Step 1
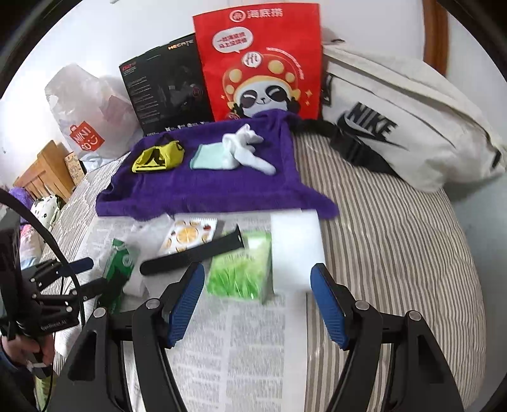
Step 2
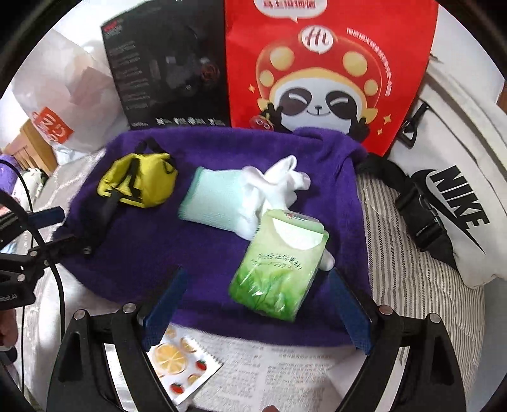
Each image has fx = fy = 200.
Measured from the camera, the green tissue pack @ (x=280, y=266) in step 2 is 13.4 centimetres away.
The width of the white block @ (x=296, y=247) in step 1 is 5.0 centimetres.
